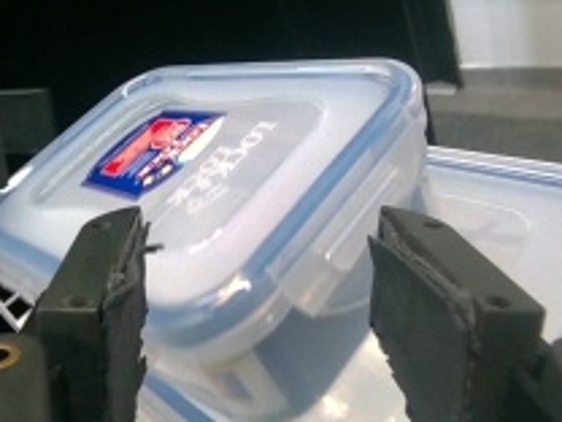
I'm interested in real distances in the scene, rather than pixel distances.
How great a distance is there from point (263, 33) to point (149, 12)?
32.3 cm

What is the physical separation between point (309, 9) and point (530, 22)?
2.062 ft

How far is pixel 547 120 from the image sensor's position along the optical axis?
67.05 inches

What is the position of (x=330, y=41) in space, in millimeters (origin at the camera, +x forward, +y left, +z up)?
(1590, -126, 447)

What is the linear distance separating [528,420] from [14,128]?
202 millimetres

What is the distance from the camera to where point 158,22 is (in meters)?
1.285

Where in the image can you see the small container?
(233,169)

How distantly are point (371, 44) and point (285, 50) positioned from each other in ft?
0.723

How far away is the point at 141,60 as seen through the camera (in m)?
1.289

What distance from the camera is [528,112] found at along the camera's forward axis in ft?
5.788

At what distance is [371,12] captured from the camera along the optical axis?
1469 millimetres

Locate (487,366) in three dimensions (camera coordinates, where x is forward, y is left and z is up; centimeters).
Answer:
(6.9, -2.3, -1.7)

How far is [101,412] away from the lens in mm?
68

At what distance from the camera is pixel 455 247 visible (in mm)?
83

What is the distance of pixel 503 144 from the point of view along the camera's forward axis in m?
1.685
